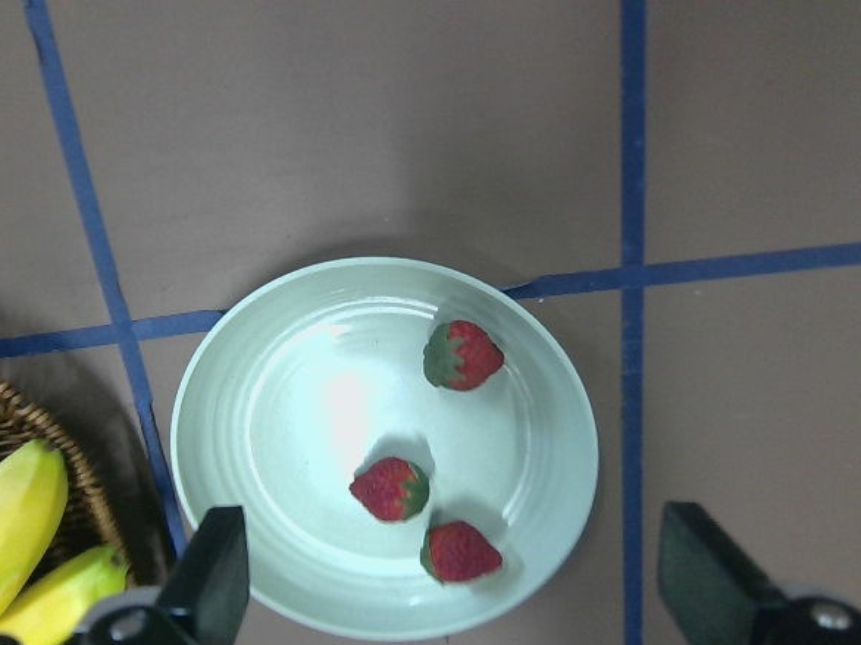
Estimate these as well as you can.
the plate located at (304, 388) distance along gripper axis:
16.8 cm
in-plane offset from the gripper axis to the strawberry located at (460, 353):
right: 1.0 cm / up: 1.0 cm
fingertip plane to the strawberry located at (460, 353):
13.2 cm
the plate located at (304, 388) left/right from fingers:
left: 6.2 cm
